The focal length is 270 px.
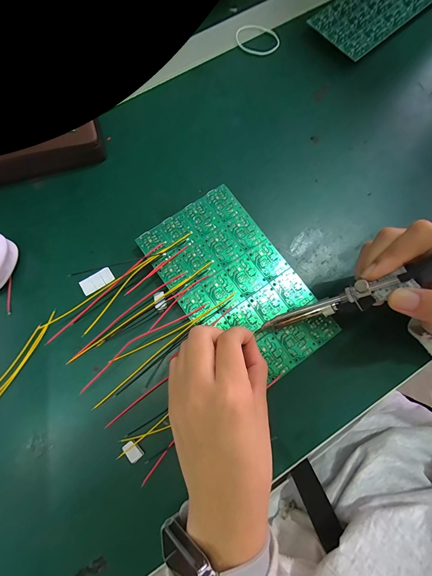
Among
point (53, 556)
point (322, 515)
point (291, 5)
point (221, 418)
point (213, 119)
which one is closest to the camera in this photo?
point (221, 418)

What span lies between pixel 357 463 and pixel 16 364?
340 mm

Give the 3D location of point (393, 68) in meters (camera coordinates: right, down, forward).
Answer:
(0.201, -0.249, 0.304)

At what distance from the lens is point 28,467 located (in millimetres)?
219

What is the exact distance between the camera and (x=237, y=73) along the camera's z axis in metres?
0.312

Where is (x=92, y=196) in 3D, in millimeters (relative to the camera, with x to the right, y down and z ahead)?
(-127, -94, 276)

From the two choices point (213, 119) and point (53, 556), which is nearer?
point (53, 556)

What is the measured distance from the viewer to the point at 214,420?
0.510ft

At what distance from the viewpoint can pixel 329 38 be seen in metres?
0.305

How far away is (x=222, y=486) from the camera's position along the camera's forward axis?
0.156 m

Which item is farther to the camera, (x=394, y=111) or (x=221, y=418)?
(x=394, y=111)

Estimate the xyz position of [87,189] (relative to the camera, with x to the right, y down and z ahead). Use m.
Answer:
(-0.133, -0.102, 0.278)

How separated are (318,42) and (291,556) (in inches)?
21.00

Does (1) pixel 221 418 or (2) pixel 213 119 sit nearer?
(1) pixel 221 418

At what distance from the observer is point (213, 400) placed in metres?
0.157

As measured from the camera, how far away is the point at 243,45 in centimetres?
31.8

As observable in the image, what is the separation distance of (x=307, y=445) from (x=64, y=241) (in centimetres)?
29.2

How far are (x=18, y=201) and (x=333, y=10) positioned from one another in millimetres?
413

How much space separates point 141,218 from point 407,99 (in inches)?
12.78

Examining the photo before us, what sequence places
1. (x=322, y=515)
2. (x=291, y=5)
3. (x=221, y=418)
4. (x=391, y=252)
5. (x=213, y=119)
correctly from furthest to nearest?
(x=291, y=5) > (x=213, y=119) > (x=322, y=515) > (x=391, y=252) > (x=221, y=418)

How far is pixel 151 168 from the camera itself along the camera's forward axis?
27.9 centimetres

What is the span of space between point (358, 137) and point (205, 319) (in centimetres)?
26.2

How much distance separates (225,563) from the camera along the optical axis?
150mm
